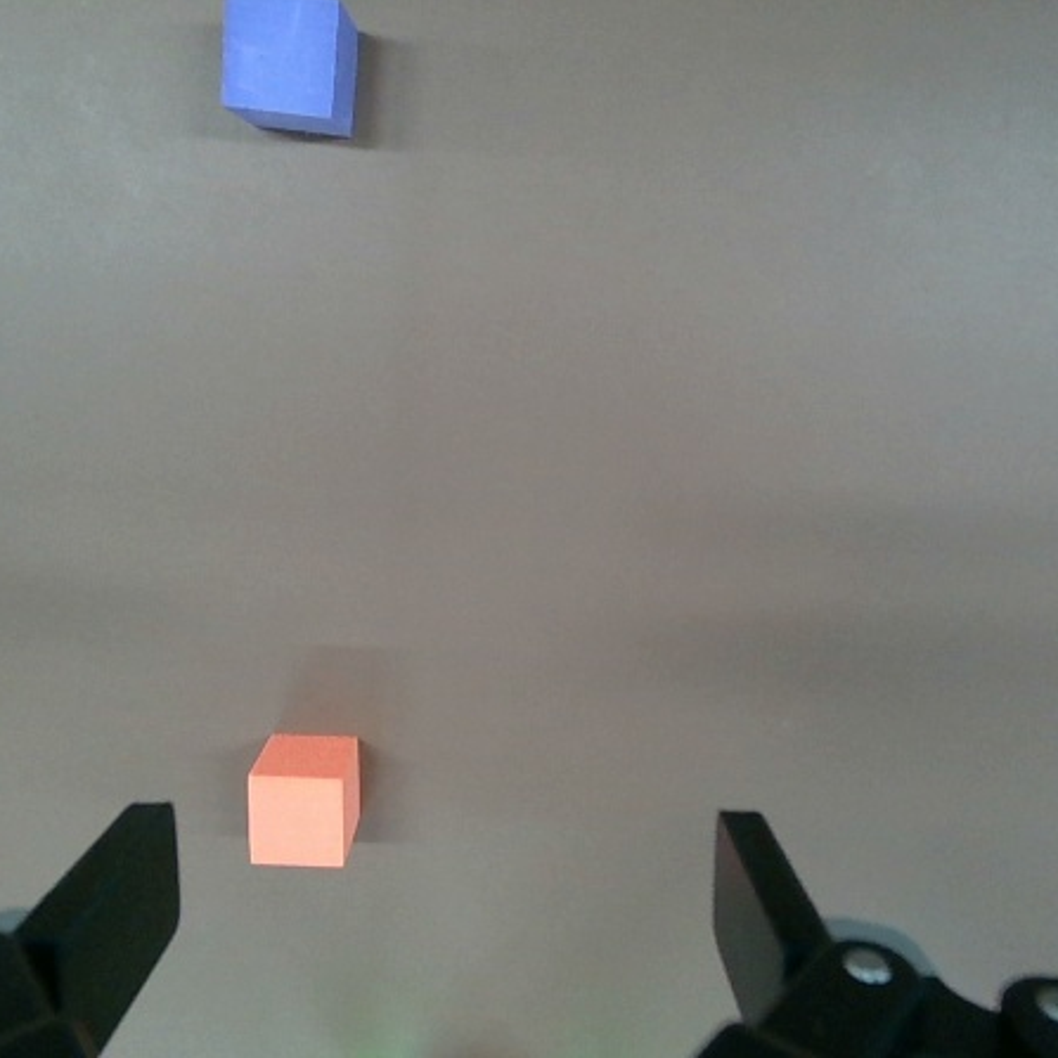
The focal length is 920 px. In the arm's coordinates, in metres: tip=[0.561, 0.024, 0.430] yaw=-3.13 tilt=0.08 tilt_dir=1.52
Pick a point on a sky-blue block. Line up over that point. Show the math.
Sky-blue block: pixel (289, 41)
Where the gripper would land: (494, 458)
Error right in the picture: about -0.102 m
Error up in the picture: about 0.234 m
Picture right, in the arm's axes = (cos(yaw), sin(yaw)) = (cos(-3.13), sin(-3.13)) = (-1.000, -0.012)
Picture up, in the arm's axes = (-sin(yaw), cos(yaw)) = (0.012, -1.000)
Move = error right * picture right + error up * picture up = -0.102 * (-1.000, -0.012) + 0.234 * (0.012, -1.000) = (0.105, -0.233) m
Goal = tip + move = (0.561, 0.024) + (0.105, -0.233) = (0.666, -0.209) m
Length of the move = sqrt(0.105^2 + (-0.233)^2) = 0.256 m
Lined up before the move (within 0.02 m)? 0.256 >= 0.02, so no
